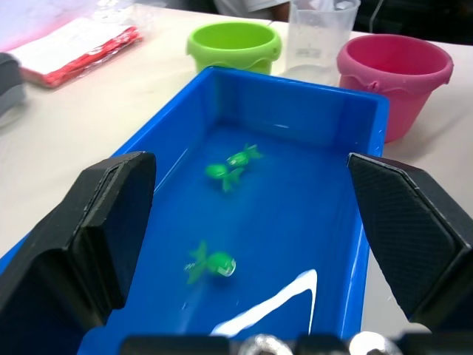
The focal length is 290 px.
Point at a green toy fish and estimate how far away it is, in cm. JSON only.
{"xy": [220, 264], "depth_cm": 22.0}
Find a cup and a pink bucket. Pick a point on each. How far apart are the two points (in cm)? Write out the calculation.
Cup: at (321, 24), depth ≈ 37.4 cm
Pink bucket: at (401, 68), depth ≈ 36.1 cm
Gap in the image plane ≈ 11.5 cm
Depth gap = 37.4 − 36.1 = 1.3 cm
Straight-line distance = √(gap in the image plane² + depth gap²) = √(11.5² + 1.3²) = 11.6 cm
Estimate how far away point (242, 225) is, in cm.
25.4
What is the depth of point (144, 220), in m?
0.085
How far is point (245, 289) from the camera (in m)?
0.213
